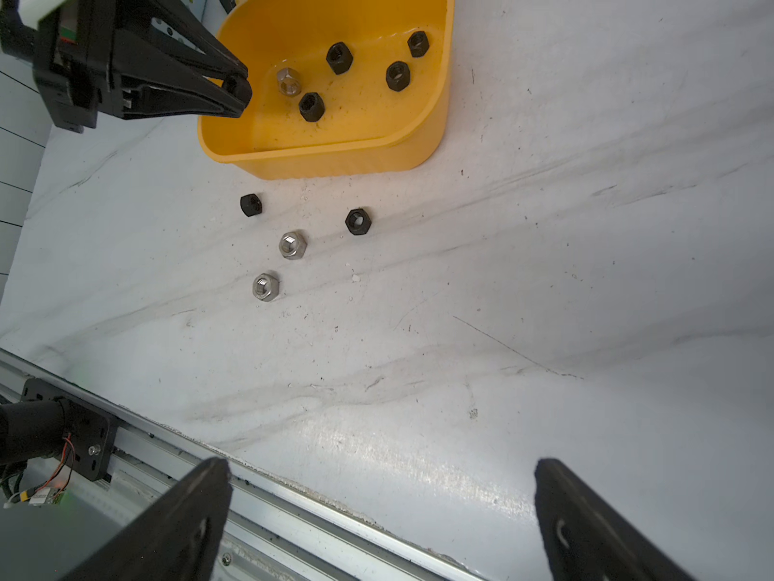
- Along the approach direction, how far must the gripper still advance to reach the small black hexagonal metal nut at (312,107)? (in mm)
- 310 millimeters
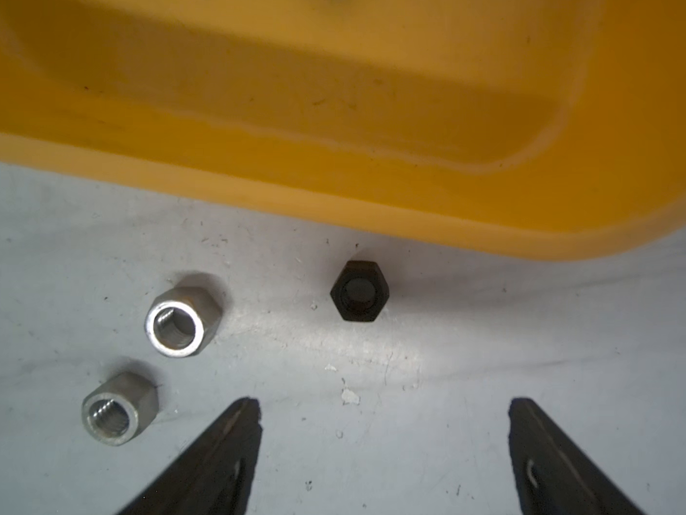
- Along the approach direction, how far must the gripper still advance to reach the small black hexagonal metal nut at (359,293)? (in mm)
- 47 millimeters
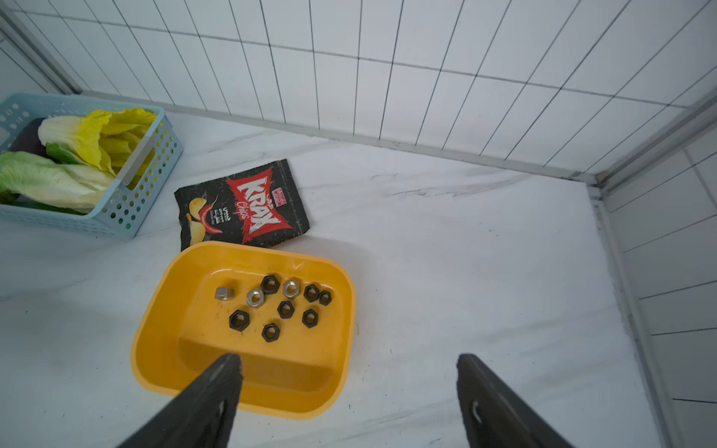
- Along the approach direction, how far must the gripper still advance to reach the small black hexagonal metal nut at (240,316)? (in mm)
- 198 millimeters
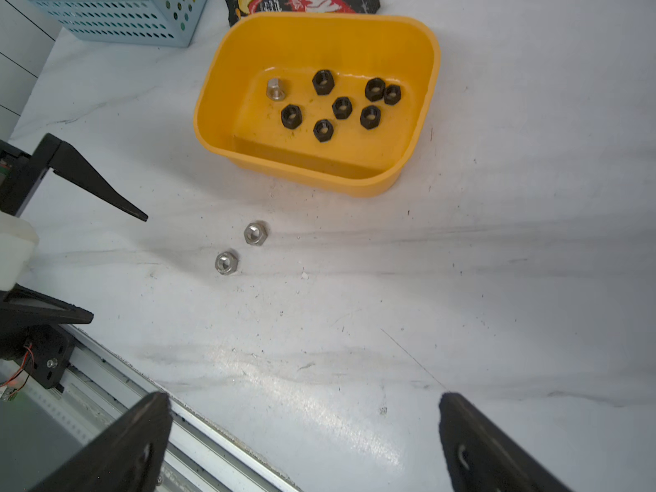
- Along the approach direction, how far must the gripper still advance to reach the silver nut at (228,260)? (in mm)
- 237 millimeters
